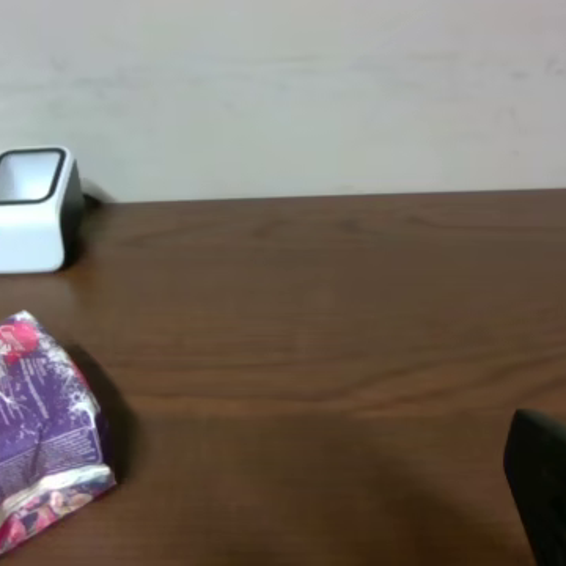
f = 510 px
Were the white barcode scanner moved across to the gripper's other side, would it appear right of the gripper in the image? Yes.
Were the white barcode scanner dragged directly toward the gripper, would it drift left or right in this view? Right.
